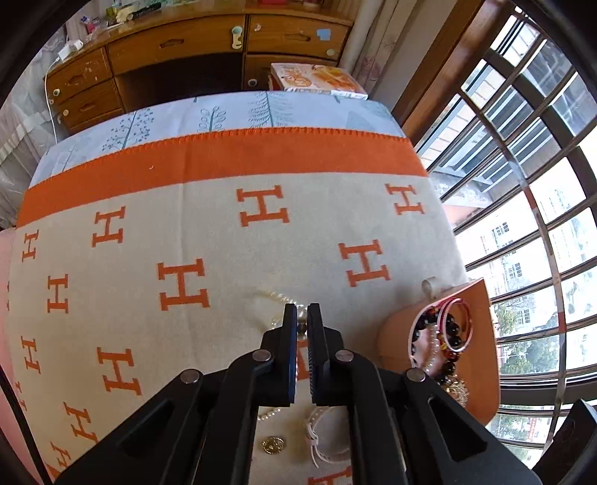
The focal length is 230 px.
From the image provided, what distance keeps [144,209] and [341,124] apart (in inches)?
10.99

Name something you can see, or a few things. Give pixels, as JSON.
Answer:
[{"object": "necklace", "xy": [276, 299]}]

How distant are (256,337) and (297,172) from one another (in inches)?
6.90

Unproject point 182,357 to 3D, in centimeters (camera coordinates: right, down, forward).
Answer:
(-9.7, 8.9, 16.3)

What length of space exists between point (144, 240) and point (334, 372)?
0.208 m

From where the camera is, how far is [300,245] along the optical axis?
0.704 feet

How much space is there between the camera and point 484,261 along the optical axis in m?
0.480

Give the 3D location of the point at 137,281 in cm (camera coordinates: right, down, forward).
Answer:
(-14.9, 2.6, 17.5)

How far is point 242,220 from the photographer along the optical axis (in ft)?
0.699

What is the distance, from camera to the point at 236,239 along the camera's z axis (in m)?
0.206

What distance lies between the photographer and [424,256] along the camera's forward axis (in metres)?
0.238

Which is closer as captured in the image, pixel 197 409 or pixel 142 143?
pixel 197 409

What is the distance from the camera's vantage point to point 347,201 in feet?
0.791

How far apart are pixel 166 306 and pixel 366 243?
0.663 ft

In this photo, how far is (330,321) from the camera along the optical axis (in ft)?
0.644

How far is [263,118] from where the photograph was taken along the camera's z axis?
0.268 metres

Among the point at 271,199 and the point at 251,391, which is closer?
the point at 251,391

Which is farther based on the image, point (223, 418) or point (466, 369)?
point (466, 369)
